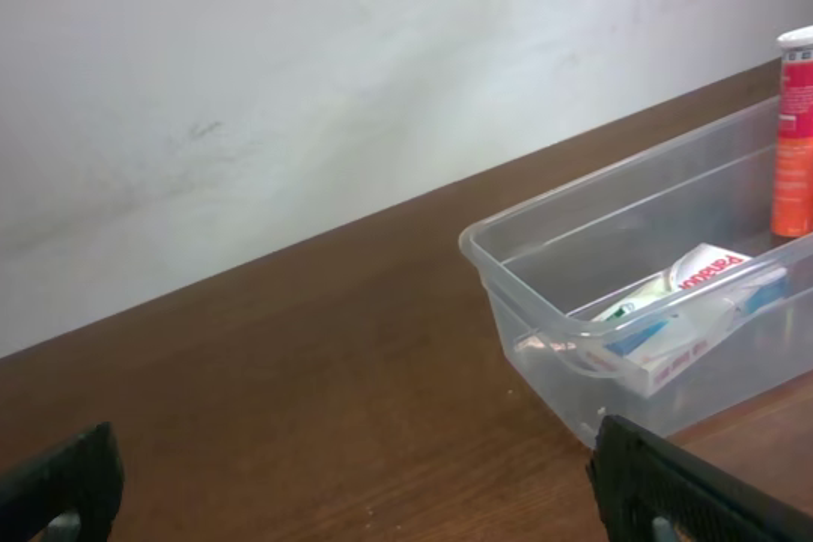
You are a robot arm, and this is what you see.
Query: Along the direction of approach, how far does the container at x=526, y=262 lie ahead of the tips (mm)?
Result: About 229 mm along the axis.
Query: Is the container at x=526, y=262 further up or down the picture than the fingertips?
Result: In the picture, the container at x=526, y=262 appears further up.
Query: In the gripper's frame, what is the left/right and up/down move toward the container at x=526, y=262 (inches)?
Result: You'd move 4.4 in right and 2.6 in down.
